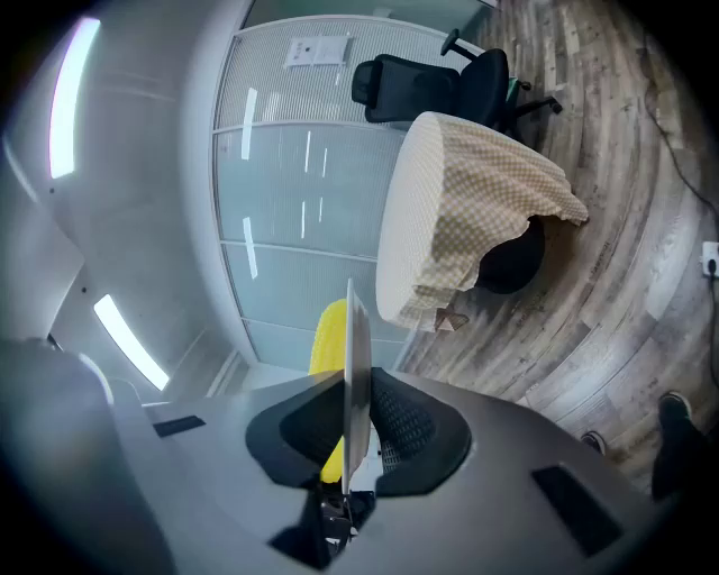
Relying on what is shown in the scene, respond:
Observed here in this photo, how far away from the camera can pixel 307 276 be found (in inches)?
65.67

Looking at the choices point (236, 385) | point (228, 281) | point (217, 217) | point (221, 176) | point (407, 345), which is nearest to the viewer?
point (221, 176)

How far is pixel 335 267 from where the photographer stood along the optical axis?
1603 mm

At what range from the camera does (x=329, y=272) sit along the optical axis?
162.9cm

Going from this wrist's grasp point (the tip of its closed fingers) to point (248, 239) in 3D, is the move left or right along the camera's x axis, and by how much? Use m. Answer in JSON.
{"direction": "left", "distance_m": 1.089}

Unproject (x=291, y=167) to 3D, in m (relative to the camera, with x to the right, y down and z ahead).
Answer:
(-0.551, -0.947, 1.137)

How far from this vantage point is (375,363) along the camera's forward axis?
7.940 ft

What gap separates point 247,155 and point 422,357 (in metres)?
2.561

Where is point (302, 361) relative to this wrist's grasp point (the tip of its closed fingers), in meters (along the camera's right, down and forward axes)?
(-0.914, 1.132, 2.388)

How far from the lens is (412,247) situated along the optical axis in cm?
49.7

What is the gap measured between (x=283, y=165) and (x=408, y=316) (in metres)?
1.436

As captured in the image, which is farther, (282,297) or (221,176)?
(282,297)

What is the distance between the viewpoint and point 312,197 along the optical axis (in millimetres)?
1267

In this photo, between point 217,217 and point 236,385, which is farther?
point 236,385

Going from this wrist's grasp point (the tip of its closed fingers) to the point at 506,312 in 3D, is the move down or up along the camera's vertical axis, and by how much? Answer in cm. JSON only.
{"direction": "down", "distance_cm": 9.9}

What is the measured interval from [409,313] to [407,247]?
0.743 feet

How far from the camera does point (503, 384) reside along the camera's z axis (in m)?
0.693

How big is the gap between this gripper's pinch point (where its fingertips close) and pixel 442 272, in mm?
369

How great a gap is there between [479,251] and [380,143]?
1182mm

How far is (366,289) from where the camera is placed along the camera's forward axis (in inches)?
67.80

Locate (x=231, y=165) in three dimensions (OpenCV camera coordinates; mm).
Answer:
(-1129, -1062, 1085)

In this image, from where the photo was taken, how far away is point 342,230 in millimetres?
1416

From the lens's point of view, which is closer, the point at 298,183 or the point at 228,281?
the point at 298,183

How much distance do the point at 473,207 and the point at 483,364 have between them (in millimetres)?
1024

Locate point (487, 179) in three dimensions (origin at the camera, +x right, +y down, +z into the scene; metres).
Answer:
(0.311, -0.265, 0.320)

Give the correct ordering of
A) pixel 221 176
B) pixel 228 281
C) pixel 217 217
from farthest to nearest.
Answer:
1. pixel 228 281
2. pixel 217 217
3. pixel 221 176

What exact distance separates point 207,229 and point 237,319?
4.115 feet
